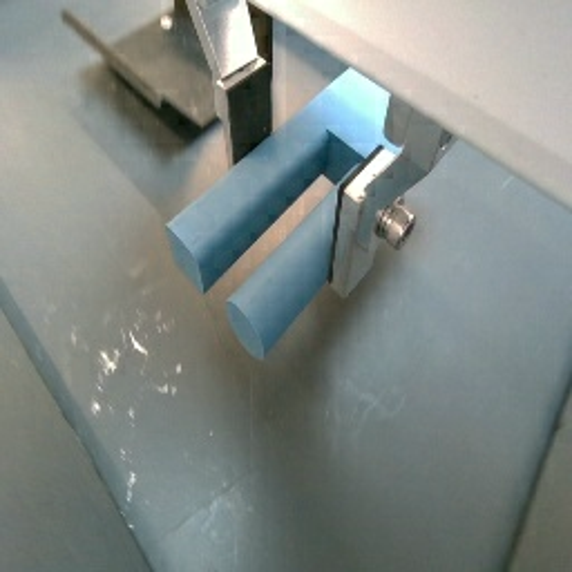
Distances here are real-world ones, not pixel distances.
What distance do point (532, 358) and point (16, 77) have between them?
397 millimetres

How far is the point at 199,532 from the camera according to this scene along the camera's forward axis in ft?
0.48

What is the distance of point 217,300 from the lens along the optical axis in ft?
0.64

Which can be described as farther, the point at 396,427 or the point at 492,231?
the point at 492,231

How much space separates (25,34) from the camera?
1.020ft

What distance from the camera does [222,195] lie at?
5.46 inches

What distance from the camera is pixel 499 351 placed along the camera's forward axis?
186mm

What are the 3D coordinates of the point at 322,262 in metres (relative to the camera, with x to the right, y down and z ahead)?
(0.016, -0.007, 0.131)

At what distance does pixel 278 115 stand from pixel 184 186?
0.286 ft

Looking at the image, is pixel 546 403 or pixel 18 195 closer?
pixel 546 403

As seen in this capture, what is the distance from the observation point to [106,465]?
157mm

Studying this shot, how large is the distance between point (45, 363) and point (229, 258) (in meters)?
0.11

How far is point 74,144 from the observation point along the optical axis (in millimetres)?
249

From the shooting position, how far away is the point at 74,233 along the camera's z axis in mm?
214

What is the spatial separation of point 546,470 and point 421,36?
158 mm

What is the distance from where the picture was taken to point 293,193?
0.505ft

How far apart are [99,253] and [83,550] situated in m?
0.13

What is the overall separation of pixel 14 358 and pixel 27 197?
0.10m

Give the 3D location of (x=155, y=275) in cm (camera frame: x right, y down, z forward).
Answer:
(-7.2, -0.4, 20.2)

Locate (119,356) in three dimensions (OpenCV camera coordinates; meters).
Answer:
(-0.083, 0.027, 0.180)

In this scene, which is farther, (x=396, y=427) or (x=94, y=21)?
(x=94, y=21)

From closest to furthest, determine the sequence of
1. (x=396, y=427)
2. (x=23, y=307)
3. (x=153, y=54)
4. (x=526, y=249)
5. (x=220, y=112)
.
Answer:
(x=220, y=112), (x=396, y=427), (x=23, y=307), (x=526, y=249), (x=153, y=54)

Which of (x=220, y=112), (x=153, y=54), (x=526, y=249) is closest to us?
(x=220, y=112)
